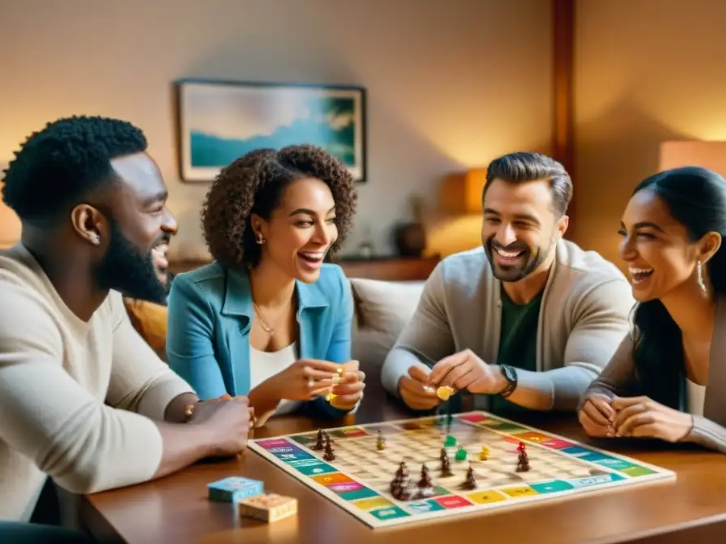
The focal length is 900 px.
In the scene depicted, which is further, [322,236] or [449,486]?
[322,236]

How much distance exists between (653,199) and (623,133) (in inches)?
132

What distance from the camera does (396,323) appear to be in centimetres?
316

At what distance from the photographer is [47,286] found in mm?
1589

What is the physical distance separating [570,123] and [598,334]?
3496mm

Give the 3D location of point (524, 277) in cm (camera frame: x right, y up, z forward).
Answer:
(42, -1, 231)

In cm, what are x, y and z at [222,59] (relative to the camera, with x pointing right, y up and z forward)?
(-72, 110, 466)

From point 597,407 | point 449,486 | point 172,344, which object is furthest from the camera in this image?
point 172,344

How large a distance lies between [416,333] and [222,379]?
0.59 m

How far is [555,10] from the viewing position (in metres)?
5.44

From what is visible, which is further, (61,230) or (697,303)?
(697,303)

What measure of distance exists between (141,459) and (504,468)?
0.63m

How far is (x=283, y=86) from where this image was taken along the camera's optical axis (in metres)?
4.74

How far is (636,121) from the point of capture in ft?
16.3

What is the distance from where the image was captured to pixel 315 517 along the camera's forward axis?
4.52 feet

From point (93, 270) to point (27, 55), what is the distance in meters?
3.10

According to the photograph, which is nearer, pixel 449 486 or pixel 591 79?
pixel 449 486

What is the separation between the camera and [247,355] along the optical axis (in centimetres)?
223

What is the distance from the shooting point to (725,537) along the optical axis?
138cm

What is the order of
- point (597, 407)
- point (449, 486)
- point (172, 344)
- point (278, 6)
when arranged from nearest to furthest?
point (449, 486), point (597, 407), point (172, 344), point (278, 6)

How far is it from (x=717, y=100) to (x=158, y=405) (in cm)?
355

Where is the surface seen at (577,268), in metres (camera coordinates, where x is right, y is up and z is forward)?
(0.56, 0.01, 2.34)

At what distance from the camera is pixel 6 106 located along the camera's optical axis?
4.31 meters
